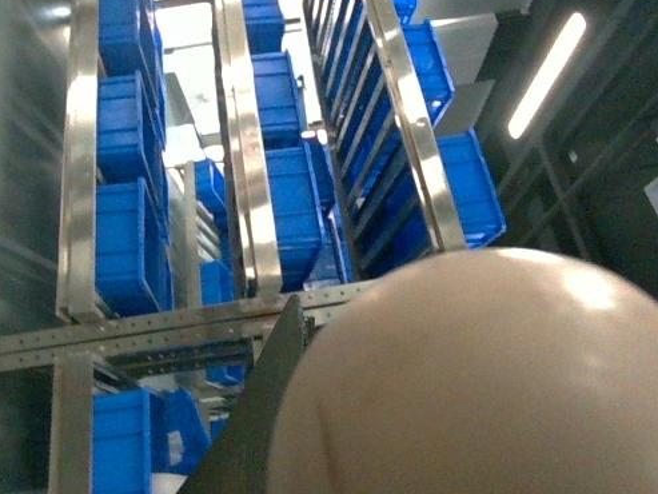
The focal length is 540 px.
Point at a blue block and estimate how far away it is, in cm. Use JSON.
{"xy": [280, 110], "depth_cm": 182.7}
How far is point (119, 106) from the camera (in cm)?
188.0
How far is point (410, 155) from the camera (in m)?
1.727
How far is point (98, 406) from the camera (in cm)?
148.1
